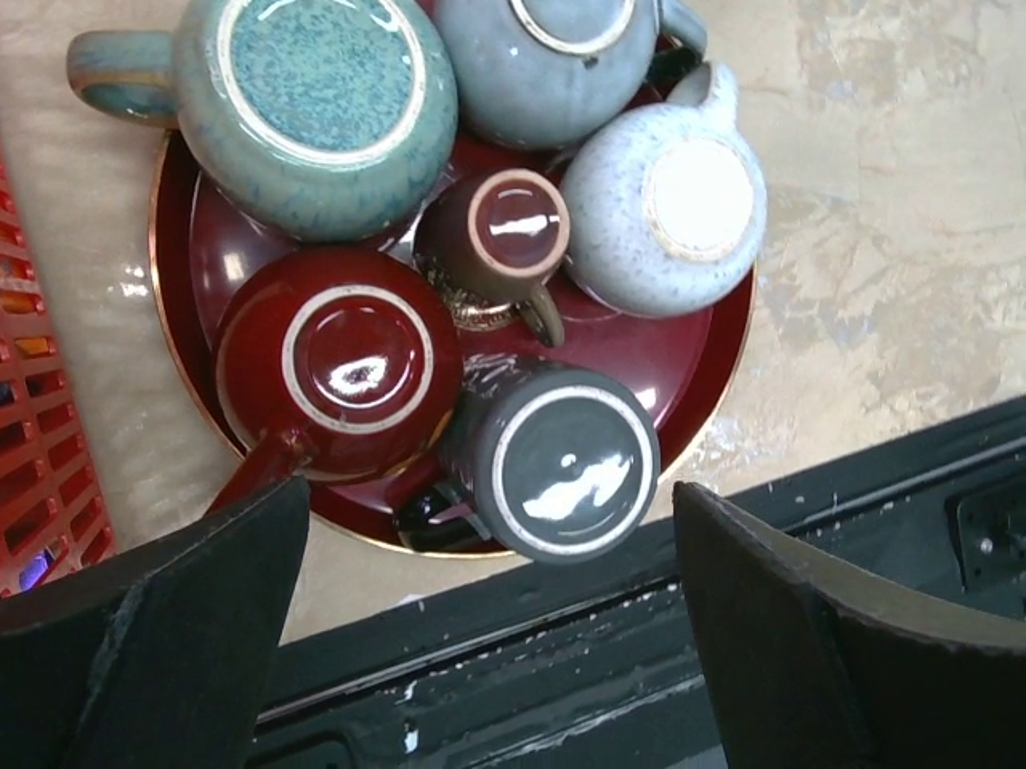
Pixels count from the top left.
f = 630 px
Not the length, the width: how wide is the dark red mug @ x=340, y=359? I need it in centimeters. Somewhere near 9.9 cm.
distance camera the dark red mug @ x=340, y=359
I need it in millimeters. 229 mm from the camera.
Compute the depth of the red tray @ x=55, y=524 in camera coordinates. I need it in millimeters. Somewhere near 226 mm.
